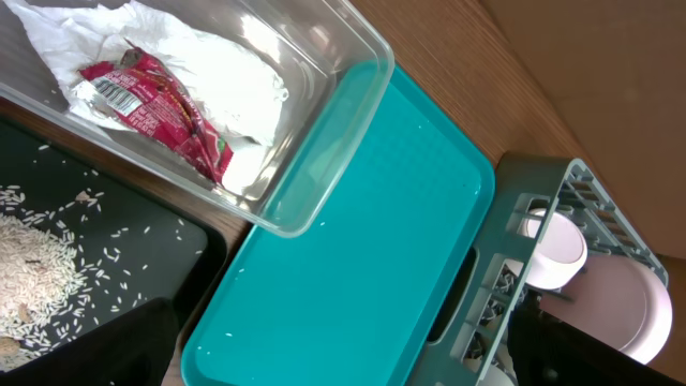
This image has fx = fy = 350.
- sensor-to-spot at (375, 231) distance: 0.437 m.
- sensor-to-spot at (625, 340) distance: 0.446 m.
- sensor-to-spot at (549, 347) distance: 0.077 m.
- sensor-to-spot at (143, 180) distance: 0.304 m.
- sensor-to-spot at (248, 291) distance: 0.363 m.
